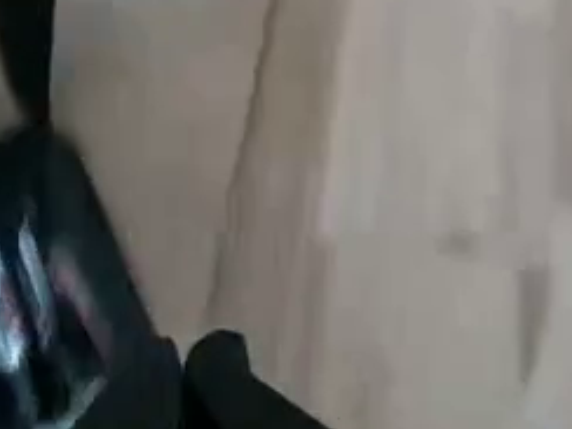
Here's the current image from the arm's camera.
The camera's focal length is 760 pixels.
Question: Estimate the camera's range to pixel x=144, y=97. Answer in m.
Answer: 0.178 m

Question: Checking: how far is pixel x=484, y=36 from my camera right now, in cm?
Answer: 18.6 cm

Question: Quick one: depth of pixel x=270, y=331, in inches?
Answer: 6.0 in

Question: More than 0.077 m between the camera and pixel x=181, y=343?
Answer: Yes

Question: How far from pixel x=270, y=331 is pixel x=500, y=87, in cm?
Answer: 7.5 cm

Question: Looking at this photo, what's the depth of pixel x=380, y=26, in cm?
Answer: 18.7 cm

